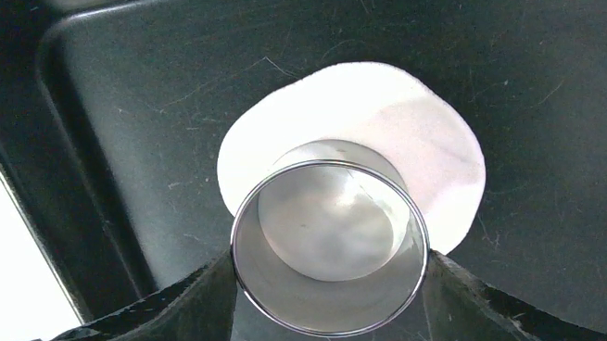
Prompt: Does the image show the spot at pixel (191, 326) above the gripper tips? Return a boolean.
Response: False

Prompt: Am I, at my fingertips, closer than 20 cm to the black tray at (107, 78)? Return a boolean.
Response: True

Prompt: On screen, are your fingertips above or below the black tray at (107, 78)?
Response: Below

